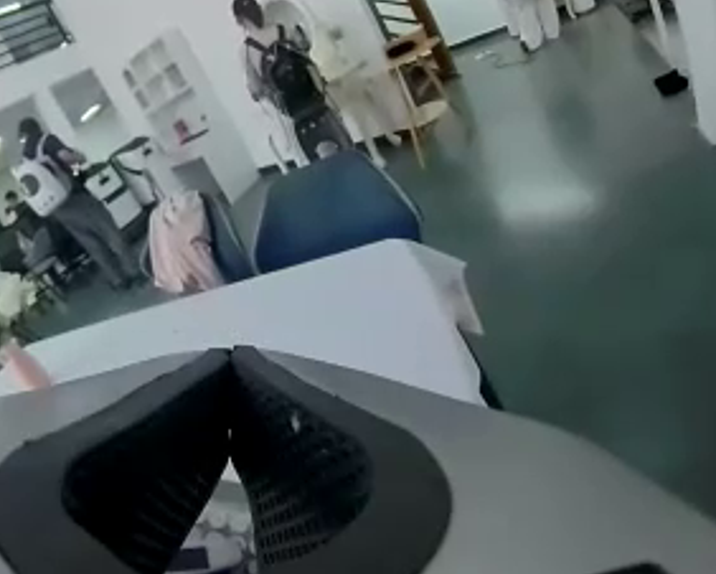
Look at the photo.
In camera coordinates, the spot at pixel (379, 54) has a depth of 2.516 m.
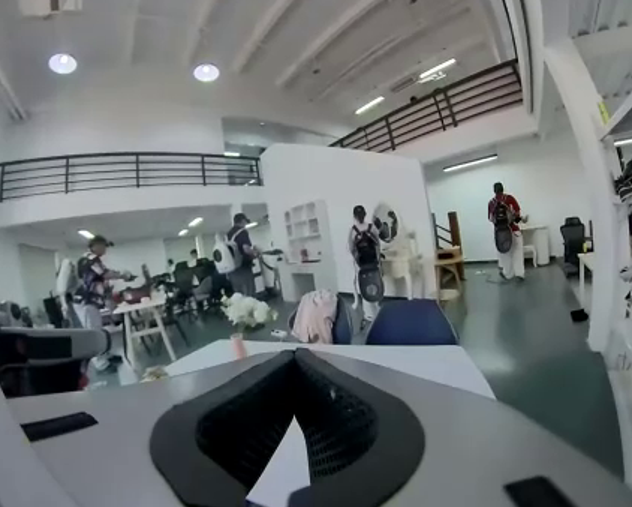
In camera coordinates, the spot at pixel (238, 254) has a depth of 2.824 m.
